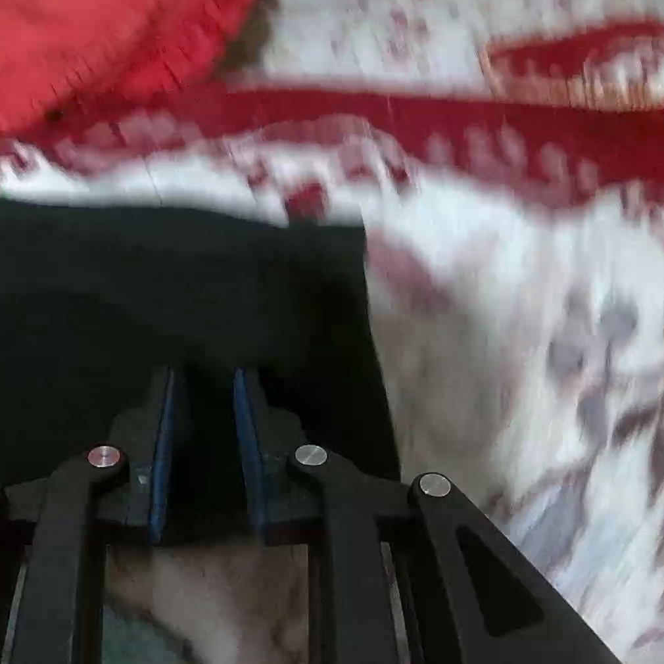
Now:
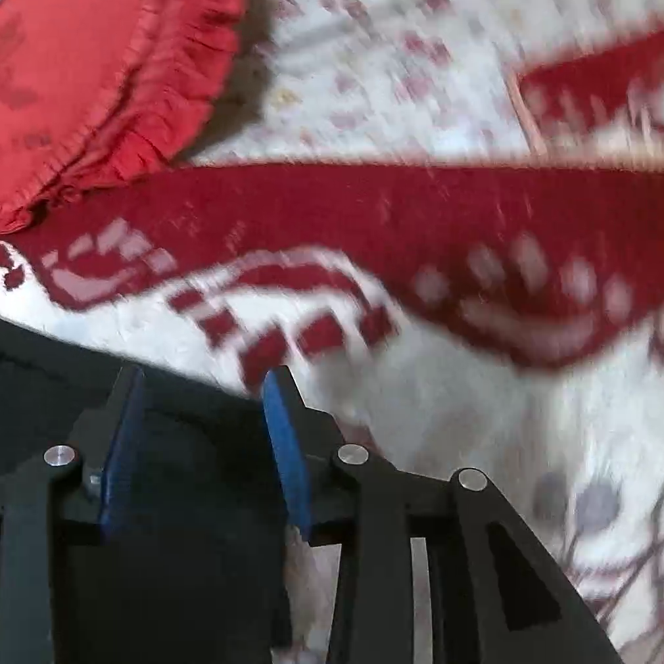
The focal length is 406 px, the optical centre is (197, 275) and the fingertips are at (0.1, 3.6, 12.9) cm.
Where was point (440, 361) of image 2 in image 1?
[460, 201]
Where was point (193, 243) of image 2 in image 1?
[221, 119]
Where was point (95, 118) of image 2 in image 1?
[122, 38]
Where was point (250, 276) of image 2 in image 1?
[280, 139]
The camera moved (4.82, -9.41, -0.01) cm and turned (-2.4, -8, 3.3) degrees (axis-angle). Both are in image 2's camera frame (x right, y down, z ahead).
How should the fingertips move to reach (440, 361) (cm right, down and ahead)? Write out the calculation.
Same point in image 1: (460, 201)
Lens distortion: too large to triangulate
Depth ~ 15.4 cm
Right of the camera ~ 10.7 cm
Down from the camera ~ 3.8 cm
Offset = (right, down, depth) - fingertips = (10.7, 3.8, 15.4) - (0.1, 3.6, 12.9) = (10.6, 0.2, 2.5) cm
Between the fingers? no
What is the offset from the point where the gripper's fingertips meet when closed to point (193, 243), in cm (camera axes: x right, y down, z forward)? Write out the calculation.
Same point in image 1: (221, 119)
Lens distortion: small
Corrected for the turn = (221, 119) rotated by (2.4, 8, -3.3) degrees = (270, 93)
Disparity in y = 93 - 243 = -150 px
Pixels from centre = 93 - 275 = -182 px
Depth = (focal length * move down - pixels from centre * move ahead) / disparity = (406 * (-9.41) - (-182) * (-0.01)) / (-150) = (-3820.46 - 1.82) / (-150) = -3822.28 / (-150) = 25.5 cm
Right of the camera = (x - centre x) * depth / focal length = (193 - 197) * 25.5 / 406 = -0.3 cm
Down from the camera = (y - centre y) * depth / focal length = (243 - 275) * 25.5 / 406 = -2.0 cm
Offset = (right, down, depth) - fingertips = (-0.3, -2.0, 25.5) - (0.1, 3.6, 12.9) = (-0.4, -5.6, 12.6) cm
Between the fingers? no
